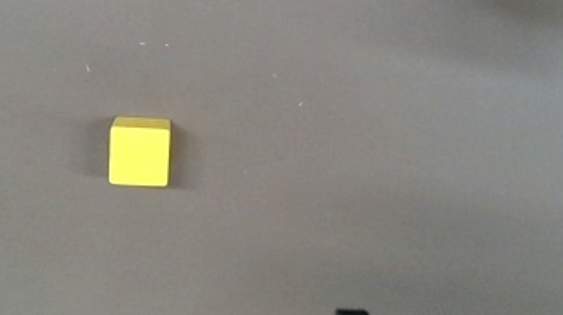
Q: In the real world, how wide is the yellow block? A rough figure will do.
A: Approx. 53 mm.
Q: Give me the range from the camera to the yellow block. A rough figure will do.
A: Approx. 556 mm.
